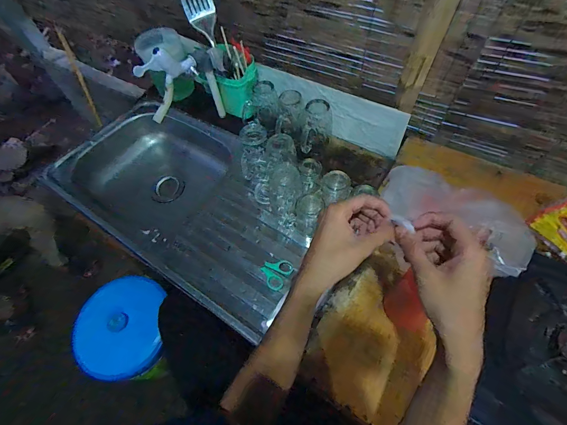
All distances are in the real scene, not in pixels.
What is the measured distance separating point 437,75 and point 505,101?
0.495 ft

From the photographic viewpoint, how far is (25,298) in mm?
1346

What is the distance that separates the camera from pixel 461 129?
739 millimetres

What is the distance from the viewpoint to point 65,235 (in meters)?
1.319

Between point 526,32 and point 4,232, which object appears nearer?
point 526,32

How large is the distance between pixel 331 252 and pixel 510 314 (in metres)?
0.424

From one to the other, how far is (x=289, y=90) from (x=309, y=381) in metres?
0.660

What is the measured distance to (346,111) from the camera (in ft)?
2.400

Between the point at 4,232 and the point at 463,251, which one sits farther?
the point at 4,232

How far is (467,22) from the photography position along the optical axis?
1.882 ft

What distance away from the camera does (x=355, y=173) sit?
0.767 metres

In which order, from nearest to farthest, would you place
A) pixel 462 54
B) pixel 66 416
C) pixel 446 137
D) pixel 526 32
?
pixel 526 32
pixel 462 54
pixel 446 137
pixel 66 416

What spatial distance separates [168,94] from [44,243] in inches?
40.67

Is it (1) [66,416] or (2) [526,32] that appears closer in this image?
(2) [526,32]

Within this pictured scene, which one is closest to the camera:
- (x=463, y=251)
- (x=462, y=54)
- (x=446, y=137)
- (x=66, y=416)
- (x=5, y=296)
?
(x=463, y=251)

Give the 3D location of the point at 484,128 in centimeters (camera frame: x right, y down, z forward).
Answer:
(48.1, -20.2, 71.4)

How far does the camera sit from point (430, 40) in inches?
22.12

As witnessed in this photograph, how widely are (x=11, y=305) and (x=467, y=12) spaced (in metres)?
1.884

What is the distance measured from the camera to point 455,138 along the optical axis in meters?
0.759

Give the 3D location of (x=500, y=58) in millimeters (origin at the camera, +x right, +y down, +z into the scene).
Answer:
(426, -303, 586)

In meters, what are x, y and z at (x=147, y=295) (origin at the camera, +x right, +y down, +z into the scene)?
(-0.479, 0.291, 1.031)

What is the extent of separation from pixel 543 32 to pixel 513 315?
1.643 feet

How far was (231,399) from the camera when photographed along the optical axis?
370 millimetres
